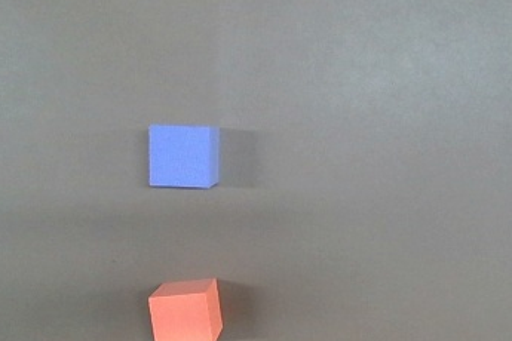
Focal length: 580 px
What's the camera depth reading for the purple block near (184, 156), in inches? Leave out the unit.

22.5

Grasp planning: width of the purple block near (184, 156), in inches? Leave out the unit.

2.7

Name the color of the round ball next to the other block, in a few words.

No ball; only cube-shaped blocks.

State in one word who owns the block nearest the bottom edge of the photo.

Unknown

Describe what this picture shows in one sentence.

A blue block and an orange-red block sit on a plain gray surface, with the orange-red one partly cut off at the bottom edge.

